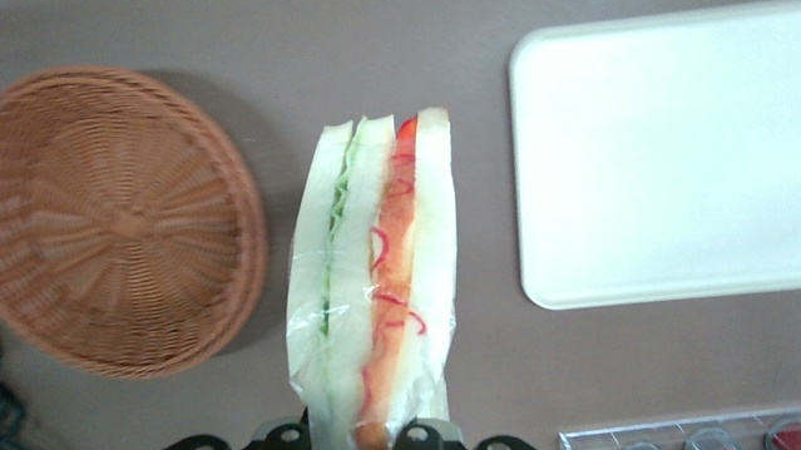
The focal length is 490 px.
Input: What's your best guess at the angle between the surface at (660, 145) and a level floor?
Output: 1°.
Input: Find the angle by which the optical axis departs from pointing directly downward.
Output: 13°.
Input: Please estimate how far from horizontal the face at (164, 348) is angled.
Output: 54°.
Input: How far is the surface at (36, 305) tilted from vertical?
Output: 41°.
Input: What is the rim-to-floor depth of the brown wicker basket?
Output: 43mm.
